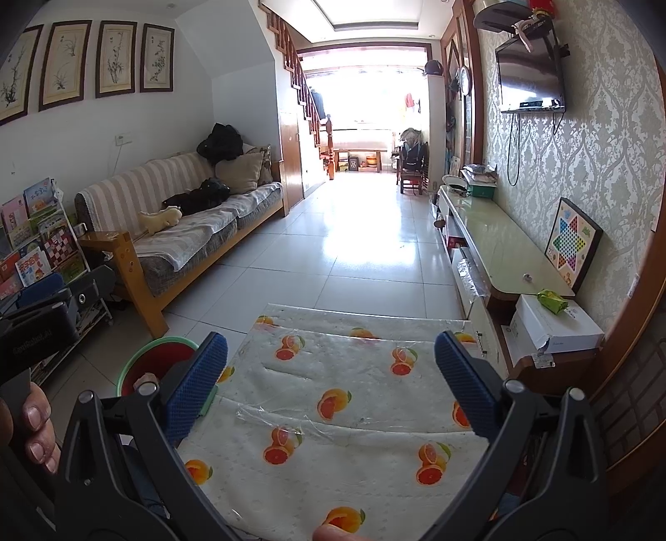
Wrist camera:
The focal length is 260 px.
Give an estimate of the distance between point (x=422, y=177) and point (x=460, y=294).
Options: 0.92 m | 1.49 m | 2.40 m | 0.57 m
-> 2.40 m
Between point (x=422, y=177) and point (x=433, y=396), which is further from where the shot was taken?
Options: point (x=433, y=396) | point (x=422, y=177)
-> point (x=422, y=177)
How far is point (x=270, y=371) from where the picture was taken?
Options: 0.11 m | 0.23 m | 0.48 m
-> 0.48 m
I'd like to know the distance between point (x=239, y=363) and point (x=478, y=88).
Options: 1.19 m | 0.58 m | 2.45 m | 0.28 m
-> 2.45 m
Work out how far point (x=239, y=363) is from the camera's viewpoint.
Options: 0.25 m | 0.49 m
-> 0.49 m
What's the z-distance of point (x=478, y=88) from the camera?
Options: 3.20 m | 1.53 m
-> 1.53 m
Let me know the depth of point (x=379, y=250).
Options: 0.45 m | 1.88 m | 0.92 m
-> 1.88 m
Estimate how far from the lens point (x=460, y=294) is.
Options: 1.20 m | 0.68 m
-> 1.20 m
